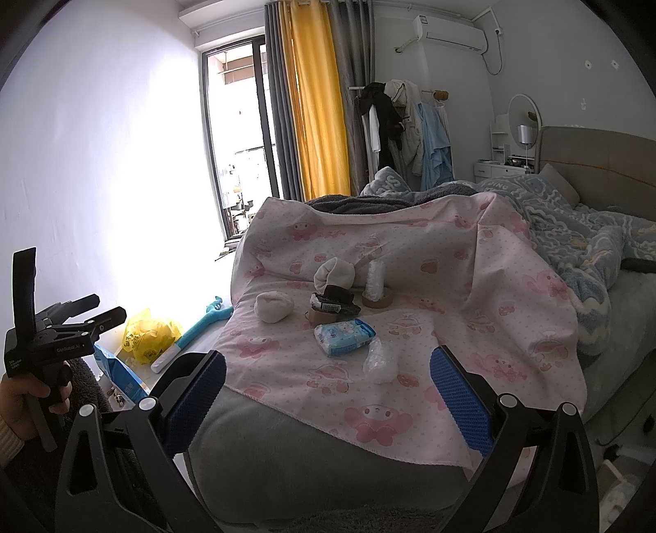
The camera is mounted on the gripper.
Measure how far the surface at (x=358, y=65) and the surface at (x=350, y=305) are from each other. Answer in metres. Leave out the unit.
2.3
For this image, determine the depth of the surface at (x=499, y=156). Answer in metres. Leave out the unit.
1.9
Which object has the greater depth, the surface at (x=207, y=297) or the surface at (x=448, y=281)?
surface at (x=207, y=297)
